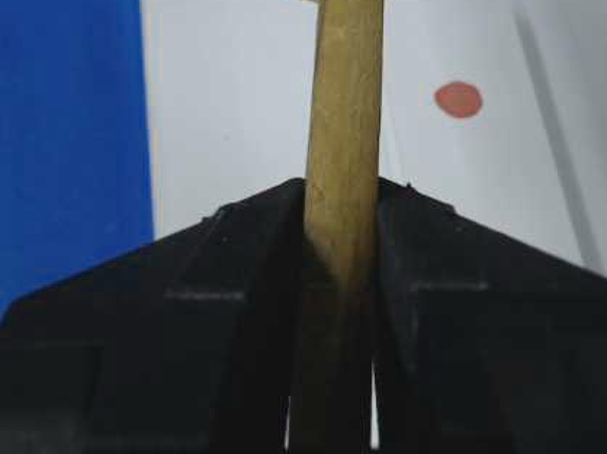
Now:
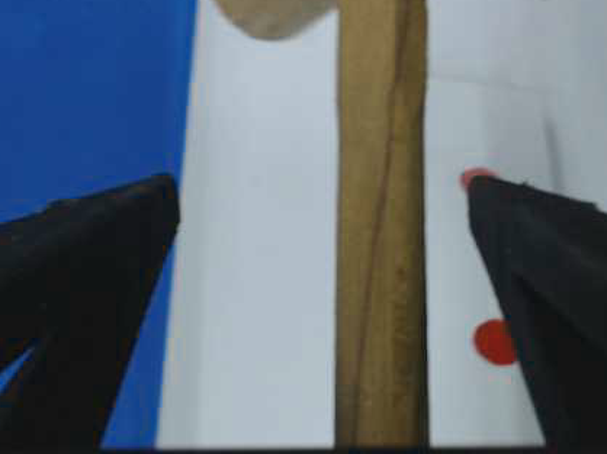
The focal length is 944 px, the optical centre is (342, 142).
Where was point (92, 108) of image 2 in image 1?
[51, 109]
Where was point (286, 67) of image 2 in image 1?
[243, 31]
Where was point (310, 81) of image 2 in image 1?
[269, 42]
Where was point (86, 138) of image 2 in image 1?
[50, 141]
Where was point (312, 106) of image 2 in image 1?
[275, 66]
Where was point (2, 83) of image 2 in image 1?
out of view
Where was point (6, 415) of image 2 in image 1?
on the gripper
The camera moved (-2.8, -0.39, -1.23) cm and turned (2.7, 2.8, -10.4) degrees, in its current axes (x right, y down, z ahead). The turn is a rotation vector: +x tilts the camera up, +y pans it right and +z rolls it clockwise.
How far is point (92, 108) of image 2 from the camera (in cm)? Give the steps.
In image 1: (51, 109)
Lens distortion: small
With the camera's turn undone = (51, 109) rotated by (-2.7, -2.8, 10.4) degrees = (7, 96)
Parallax in x = 7 - 92 = -85 px
Pixels from centre = 7 - 342 = -335 px
Depth = (focal length · move right - pixels from centre · move ahead) / parallax = (944 · (-2.8) - (-335) · (-1.23)) / (-85) = (-2643.2 - 412.05) / (-85) = -3055.25 / (-85) = 35.9 cm
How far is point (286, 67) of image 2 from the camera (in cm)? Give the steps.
In image 1: (243, 31)
Lens distortion: small
With the camera's turn undone = (243, 31) rotated by (-2.7, -2.8, 10.4) degrees = (215, 55)
Parallax in x = 215 - 286 = -71 px
Pixels from centre = 215 - 342 = -127 px
Depth = (focal length · move right - pixels from centre · move ahead) / parallax = (944 · (-2.8) - (-127) · (-1.23)) / (-71) = (-2643.2 - 156.21) / (-71) = -2799.41 / (-71) = 39.4 cm
